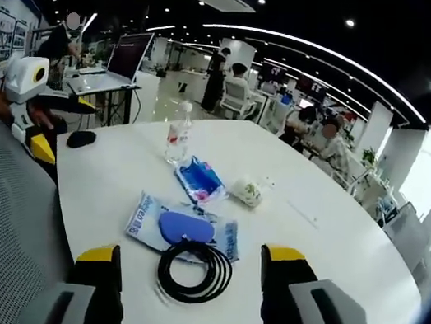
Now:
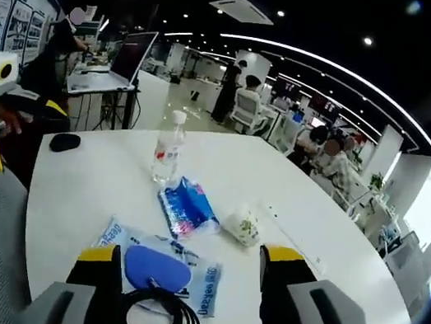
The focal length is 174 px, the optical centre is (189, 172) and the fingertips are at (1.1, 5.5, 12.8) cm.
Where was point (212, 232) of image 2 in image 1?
[223, 198]
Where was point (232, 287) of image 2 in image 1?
[247, 237]
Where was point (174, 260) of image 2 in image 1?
[199, 219]
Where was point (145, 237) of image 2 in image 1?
[173, 205]
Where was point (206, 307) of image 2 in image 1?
[230, 253]
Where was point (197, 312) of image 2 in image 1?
[226, 255]
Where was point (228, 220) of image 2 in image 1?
[234, 187]
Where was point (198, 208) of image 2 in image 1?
[210, 179]
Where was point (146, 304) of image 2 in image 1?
[184, 256]
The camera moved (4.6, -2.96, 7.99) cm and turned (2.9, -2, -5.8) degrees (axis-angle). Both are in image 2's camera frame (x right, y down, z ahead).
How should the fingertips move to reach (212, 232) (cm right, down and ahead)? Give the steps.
Same point in image 1: (223, 198)
Lens distortion: too large to triangulate
Estimated depth ~ 35.2 cm
Right of the camera ~ 4.8 cm
Down from the camera ~ 12.8 cm
Offset = (right, down, depth) - fingertips = (4.8, 12.8, 35.2) - (1.1, 5.5, 12.8) = (3.7, 7.3, 22.4) cm
Is that point where the fingertips would close? no
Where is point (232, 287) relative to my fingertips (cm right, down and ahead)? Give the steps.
Same point in image 1: (247, 237)
Lens distortion: too large to triangulate
Estimated depth ~ 25.6 cm
Right of the camera ~ 7.6 cm
Down from the camera ~ 20.6 cm
Offset = (right, down, depth) - fingertips = (7.6, 20.6, 25.6) - (1.1, 5.5, 12.8) = (6.5, 15.1, 12.8) cm
Is that point where the fingertips would close? no
